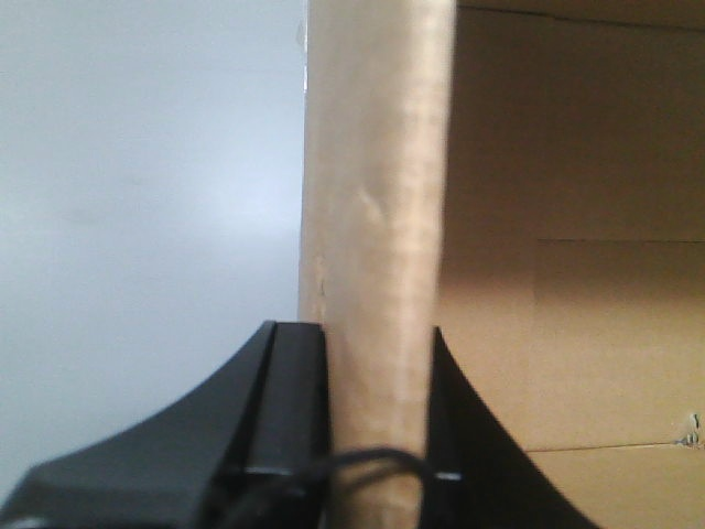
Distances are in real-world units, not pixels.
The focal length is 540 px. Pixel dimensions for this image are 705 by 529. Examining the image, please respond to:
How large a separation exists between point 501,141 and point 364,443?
280 millimetres

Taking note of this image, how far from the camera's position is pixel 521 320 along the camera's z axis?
329mm

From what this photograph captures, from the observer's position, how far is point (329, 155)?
11.7 cm

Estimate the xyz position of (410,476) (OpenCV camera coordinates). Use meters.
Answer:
(0.009, 0.030, 0.069)

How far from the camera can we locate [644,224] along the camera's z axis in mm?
346

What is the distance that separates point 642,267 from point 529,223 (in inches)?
3.27

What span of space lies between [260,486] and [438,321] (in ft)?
0.86

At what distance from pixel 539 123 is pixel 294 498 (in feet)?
0.99

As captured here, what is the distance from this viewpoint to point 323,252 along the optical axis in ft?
0.39

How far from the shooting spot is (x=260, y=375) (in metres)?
0.09

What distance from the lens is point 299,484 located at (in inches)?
2.74

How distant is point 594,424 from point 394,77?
332 mm

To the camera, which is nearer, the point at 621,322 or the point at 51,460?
the point at 51,460

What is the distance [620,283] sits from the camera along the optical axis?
1.121ft

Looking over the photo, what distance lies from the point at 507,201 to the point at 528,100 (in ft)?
0.20

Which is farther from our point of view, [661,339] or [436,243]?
[661,339]

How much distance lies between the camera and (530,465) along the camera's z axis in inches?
2.84

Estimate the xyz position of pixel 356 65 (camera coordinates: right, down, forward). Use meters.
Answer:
(0.003, -0.030, 0.093)

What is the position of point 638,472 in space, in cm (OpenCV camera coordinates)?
(17.8, 14.0, 32.8)

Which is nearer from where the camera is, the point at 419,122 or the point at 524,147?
the point at 419,122

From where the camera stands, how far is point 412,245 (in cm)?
7.1
